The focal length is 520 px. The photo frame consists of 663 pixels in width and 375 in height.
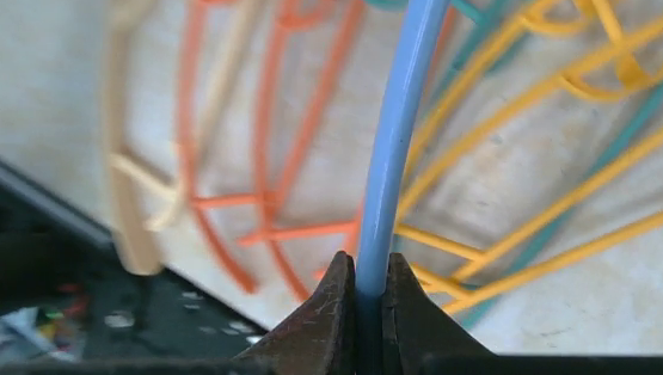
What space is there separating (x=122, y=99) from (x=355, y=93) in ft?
0.613

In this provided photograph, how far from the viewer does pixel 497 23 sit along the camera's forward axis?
10.80 inches

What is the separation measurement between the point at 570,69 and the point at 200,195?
258 mm

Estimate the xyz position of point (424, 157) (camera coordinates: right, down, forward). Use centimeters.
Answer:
(5.6, -1.8, 30.3)

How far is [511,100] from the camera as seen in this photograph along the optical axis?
10.85 inches

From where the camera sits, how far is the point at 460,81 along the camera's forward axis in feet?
0.926

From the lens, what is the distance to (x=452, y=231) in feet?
0.995

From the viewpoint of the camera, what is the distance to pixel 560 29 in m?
0.247

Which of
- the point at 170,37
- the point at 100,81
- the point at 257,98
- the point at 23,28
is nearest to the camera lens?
the point at 257,98

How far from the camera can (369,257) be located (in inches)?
4.30

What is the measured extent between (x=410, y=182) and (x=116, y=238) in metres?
0.247

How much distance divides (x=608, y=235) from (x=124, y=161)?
1.071ft

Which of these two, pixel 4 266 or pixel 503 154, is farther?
pixel 4 266

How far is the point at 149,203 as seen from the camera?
401mm

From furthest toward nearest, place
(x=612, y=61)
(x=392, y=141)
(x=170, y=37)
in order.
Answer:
1. (x=170, y=37)
2. (x=612, y=61)
3. (x=392, y=141)

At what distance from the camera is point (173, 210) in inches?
15.09

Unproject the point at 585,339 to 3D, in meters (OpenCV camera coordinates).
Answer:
(0.144, 0.087, 0.277)

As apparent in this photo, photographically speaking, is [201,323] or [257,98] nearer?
[257,98]

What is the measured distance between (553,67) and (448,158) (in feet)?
0.247

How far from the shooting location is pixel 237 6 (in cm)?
33.8

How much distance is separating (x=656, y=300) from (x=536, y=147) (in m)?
0.105

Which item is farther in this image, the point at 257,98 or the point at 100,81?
the point at 100,81

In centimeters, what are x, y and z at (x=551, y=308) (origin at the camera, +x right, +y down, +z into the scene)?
(12.6, 7.0, 28.4)
